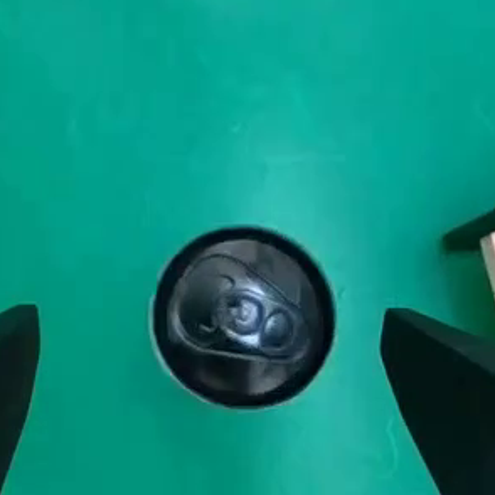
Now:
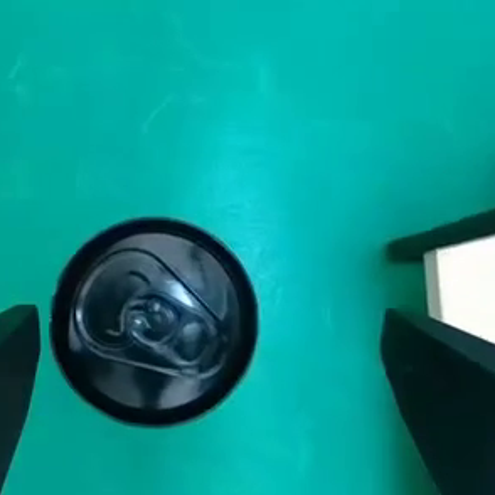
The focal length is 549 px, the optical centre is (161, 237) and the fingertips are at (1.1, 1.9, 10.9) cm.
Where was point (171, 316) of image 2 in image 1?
[256, 310]
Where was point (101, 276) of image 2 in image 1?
[193, 280]
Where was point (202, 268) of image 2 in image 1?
[280, 265]
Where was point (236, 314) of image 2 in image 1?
[314, 302]
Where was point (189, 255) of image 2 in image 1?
[266, 255]
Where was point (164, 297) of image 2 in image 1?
[249, 294]
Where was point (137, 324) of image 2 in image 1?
[227, 319]
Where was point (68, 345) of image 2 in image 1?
[172, 343]
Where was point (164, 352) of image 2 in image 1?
[252, 343]
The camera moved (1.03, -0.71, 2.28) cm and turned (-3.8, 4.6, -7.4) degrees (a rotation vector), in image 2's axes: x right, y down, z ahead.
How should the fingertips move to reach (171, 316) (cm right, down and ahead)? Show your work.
In image 1: (256, 310)
Lens distortion: small
Corrected for the turn = (256, 310) rotated by (3.8, -4.6, 7.4) degrees = (203, 281)
Disparity in y = 281 − 316 = -35 px
Pixels from centre = 281 − 237 = 44 px
Depth = (focal length × move down − pixels from centre × move ahead) ÷ disparity = (549 × (-0.71) − 44 × 2.28) ÷ (-35) = (-389.79 − 100.32) ÷ (-35) = -490.11 ÷ (-35) = 14.0 cm
Right of the camera = (x − centre x) × depth ÷ focal length = (171 − 161) × 14.0 ÷ 549 = 0.3 cm
Down from the camera = (y − centre y) × depth ÷ focal length = (316 − 237) × 14.0 ÷ 549 = 2.0 cm
Offset = (right, down, depth) − fingertips = (0.3, 2.0, 14.0) − (1.1, 1.9, 10.9) = (-0.8, 0.1, 3.1) cm
Is that point where the fingertips would close? no
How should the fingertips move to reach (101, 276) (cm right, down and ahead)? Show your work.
In image 1: (193, 280)
Lens distortion: small
Corrected for the turn = (193, 280) rotated by (3.8, -4.6, 7.4) degrees = (146, 244)
Disparity in x = 146 − 101 = 45 px
Pixels from centre = 146 − 161 = -15 px
Depth = (focal length × move right − pixels from centre × move ahead) ÷ disparity = (549 × 1.03 − (-15) × 2.28) ÷ 45 = (565.47 − (-34.2)) ÷ 45 = 599.67 ÷ 45 = 13.3 cm
Right of the camera = (x − centre x) × depth ÷ focal length = (101 − 161) × 13.3 ÷ 549 = -1.5 cm
Down from the camera = (y − centre y) × depth ÷ focal length = (276 − 237) × 13.3 ÷ 549 = 0.9 cm
Offset = (right, down, depth) − fingertips = (-1.5, 0.9, 13.3) − (1.1, 1.9, 10.9) = (-2.6, -1.0, 2.4) cm
Is that point where the fingertips would close? no
